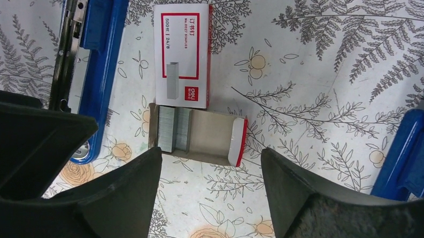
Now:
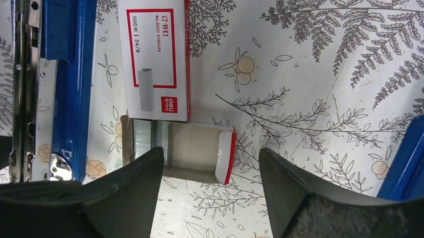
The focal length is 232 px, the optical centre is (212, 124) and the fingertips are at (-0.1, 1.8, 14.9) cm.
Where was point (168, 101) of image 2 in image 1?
[191, 90]
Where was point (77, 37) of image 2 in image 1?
[109, 33]
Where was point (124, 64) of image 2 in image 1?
[155, 58]
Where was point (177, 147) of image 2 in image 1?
[195, 132]
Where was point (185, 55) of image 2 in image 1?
[207, 52]
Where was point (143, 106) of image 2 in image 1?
[168, 94]
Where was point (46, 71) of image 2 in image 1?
[82, 58]
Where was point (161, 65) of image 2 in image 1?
[186, 59]
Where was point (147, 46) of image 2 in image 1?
[176, 44]
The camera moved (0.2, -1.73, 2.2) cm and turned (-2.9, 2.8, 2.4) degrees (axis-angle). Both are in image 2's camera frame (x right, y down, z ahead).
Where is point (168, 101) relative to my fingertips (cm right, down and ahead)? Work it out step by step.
Match in image 1: (191, 90)
Lens distortion: small
Corrected for the turn = (191, 90) rotated by (2.9, -2.8, -2.4) degrees = (178, 79)
Shift in y = 79 - 101 = -22 px
Pixels from centre = 79 - 124 = -45 px
Depth = (focal length × move down - pixels from centre × move ahead) / shift = (232 × (-1.73) - (-45) × 2.2) / (-22) = (-401.36 - (-99)) / (-22) = -302.36 / (-22) = 13.7 cm
Right of the camera = (x - centre x) × depth / focal length = (168 - 212) × 13.7 / 232 = -2.6 cm
Down from the camera = (y - centre y) × depth / focal length = (101 - 124) × 13.7 / 232 = -1.4 cm
Offset = (right, down, depth) - fingertips = (-2.6, -1.4, 13.7) - (-0.1, 1.8, 14.9) = (-2.5, -3.2, -1.2) cm
Between the fingers? no
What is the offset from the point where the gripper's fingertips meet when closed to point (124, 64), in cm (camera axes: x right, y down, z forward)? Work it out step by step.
Match in image 1: (155, 58)
Lens distortion: small
Corrected for the turn = (155, 58) rotated by (2.9, -2.8, -2.4) degrees = (139, 47)
Shift in y = 47 - 64 = -17 px
Pixels from centre = 47 - 124 = -77 px
Depth = (focal length × move down - pixels from centre × move ahead) / shift = (232 × (-1.73) - (-77) × 2.2) / (-17) = (-401.36 - (-169.4)) / (-17) = -231.96 / (-17) = 13.6 cm
Right of the camera = (x - centre x) × depth / focal length = (124 - 212) × 13.6 / 232 = -5.2 cm
Down from the camera = (y - centre y) × depth / focal length = (64 - 124) × 13.6 / 232 = -3.5 cm
Offset = (right, down, depth) - fingertips = (-5.2, -3.5, 13.6) - (-0.1, 1.8, 14.9) = (-5.1, -5.3, -1.3) cm
Between the fingers? no
